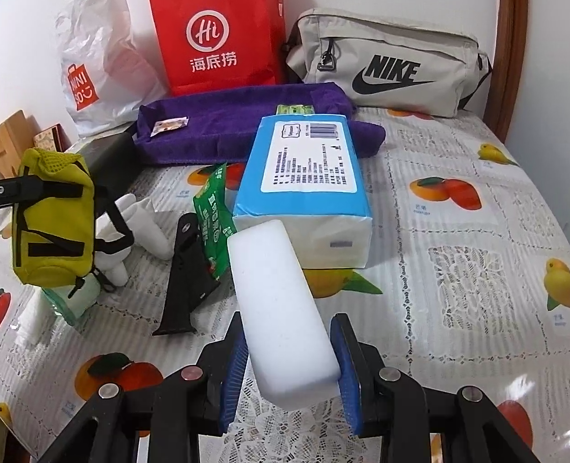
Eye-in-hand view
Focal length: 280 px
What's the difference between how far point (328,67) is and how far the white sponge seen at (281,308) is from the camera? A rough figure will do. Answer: 310 mm
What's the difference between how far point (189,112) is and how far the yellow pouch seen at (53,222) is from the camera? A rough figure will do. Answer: 315 mm
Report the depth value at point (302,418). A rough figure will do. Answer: 129 mm
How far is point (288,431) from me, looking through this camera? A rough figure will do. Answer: 124 mm
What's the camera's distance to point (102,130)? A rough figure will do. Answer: 502 mm
